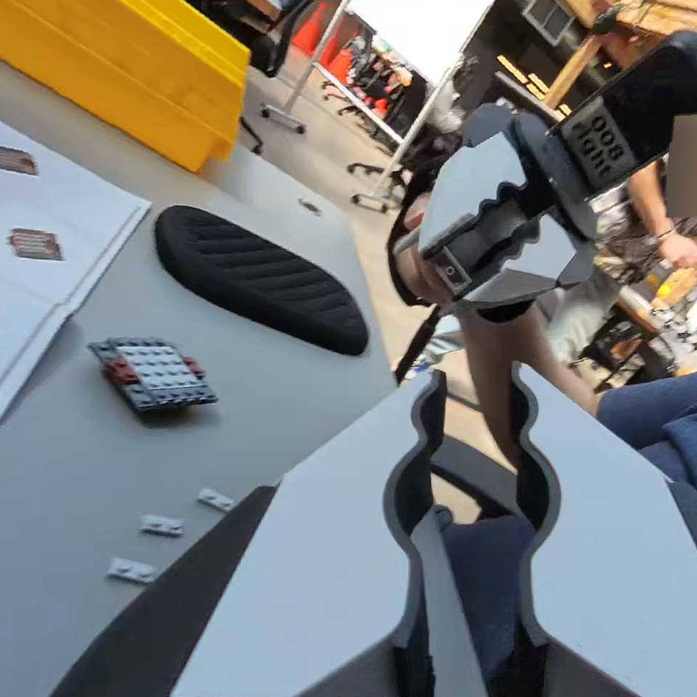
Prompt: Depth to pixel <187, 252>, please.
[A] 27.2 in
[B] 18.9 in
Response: B

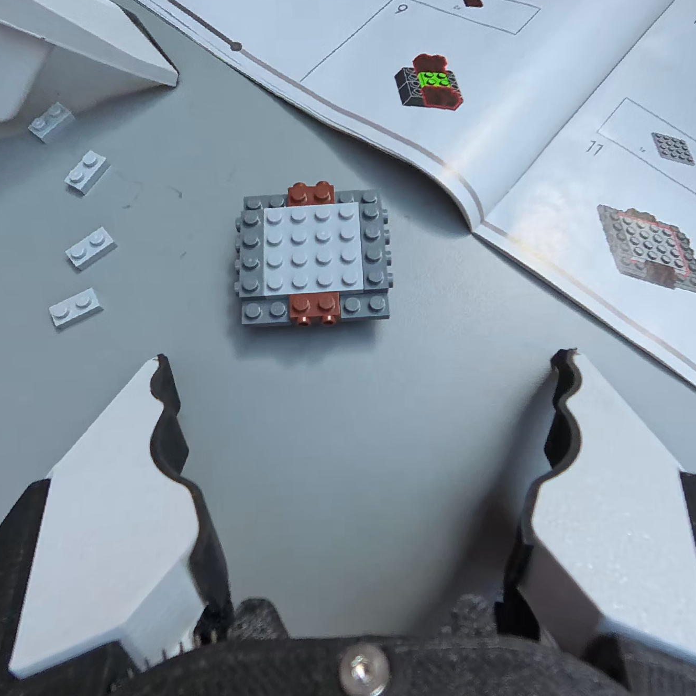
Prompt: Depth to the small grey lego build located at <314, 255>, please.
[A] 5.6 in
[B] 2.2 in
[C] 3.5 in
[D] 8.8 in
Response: A

